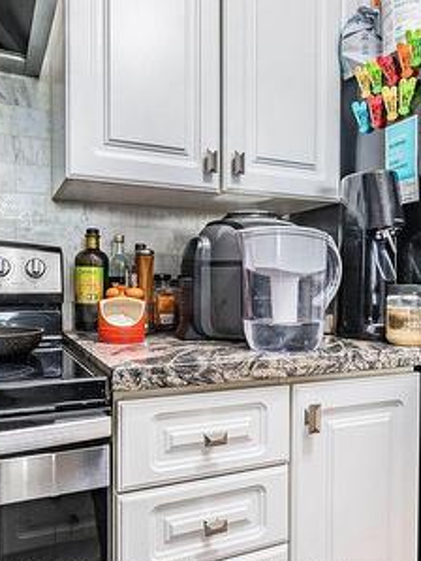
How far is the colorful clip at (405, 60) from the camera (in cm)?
122.3
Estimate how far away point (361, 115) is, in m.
1.383
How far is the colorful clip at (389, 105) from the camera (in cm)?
127.5
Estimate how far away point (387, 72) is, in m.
1.271
